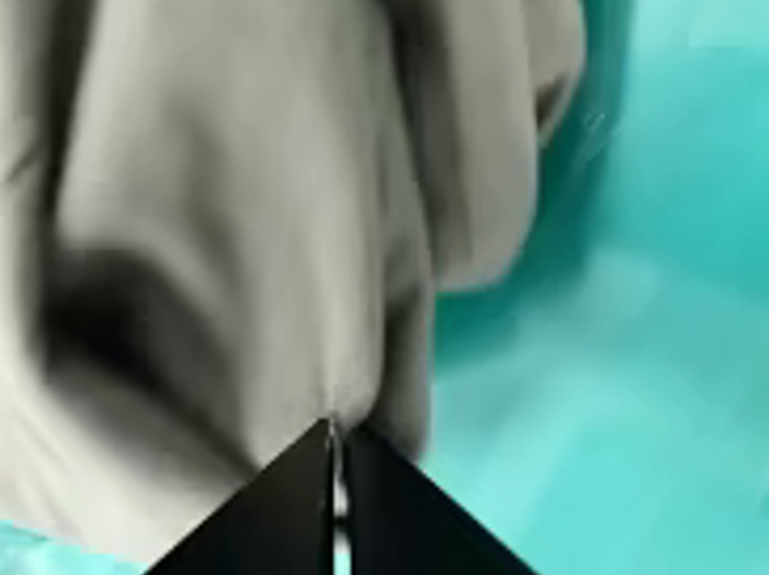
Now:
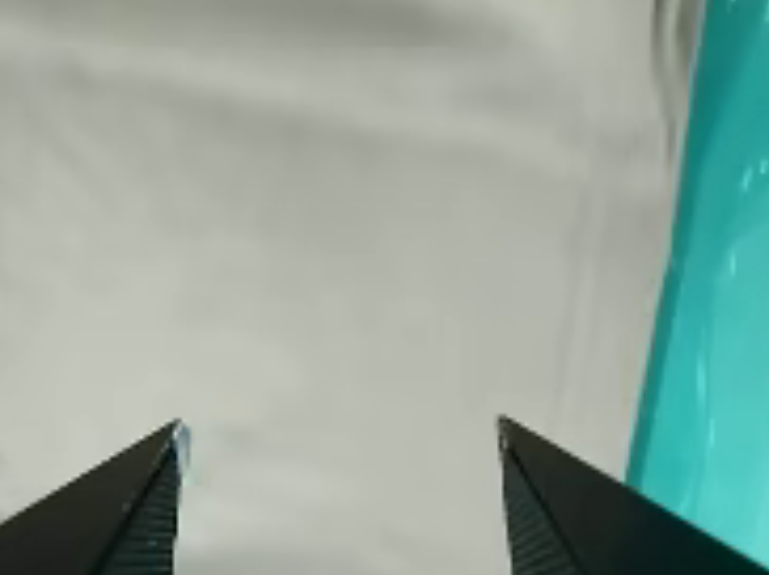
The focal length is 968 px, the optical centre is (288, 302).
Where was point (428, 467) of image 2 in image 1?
out of view
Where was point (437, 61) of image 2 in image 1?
out of view
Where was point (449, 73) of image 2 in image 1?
out of view
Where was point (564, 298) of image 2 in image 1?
out of view
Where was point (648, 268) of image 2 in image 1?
out of view
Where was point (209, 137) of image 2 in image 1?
out of view
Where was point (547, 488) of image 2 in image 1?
on the gripper
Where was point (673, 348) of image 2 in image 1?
out of view
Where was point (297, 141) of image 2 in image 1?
out of view
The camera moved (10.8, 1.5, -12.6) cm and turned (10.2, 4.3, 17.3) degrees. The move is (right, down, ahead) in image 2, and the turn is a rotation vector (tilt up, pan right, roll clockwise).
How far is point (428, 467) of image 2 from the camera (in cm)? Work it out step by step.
In image 1: out of view, so can't triangulate
Depth by eye ≈ 31.5 cm
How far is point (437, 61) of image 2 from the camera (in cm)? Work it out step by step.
In image 1: out of view, so can't triangulate
Depth by eye ≈ 25.9 cm
